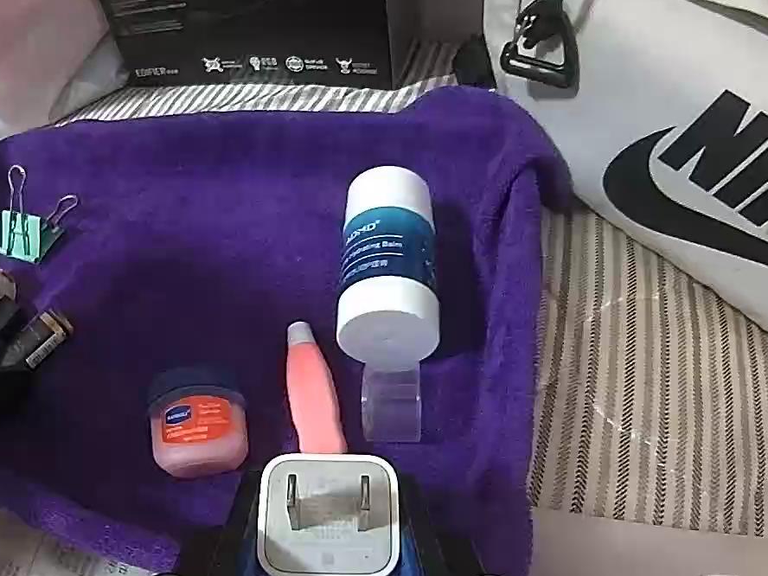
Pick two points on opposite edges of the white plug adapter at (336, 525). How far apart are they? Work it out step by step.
Actual span ≈ 2.8 cm
Edges: (257, 523), (400, 528)
Span in pixels = sqrt((400 - 257)^2 + (528 - 523)^2) = 143 px
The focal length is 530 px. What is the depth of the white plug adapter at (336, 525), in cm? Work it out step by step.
Distance from the camera = focal length * actual span / span in pixels = 530 * 2.8 / 143 = 10.4 cm
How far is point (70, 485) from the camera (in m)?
0.189
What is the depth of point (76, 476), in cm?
19.1
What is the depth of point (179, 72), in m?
0.343
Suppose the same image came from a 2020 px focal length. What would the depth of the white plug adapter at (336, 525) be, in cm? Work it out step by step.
Distance from the camera = focal length * actual span / span in pixels = 2020 * 2.8 / 143 = 39.6 cm
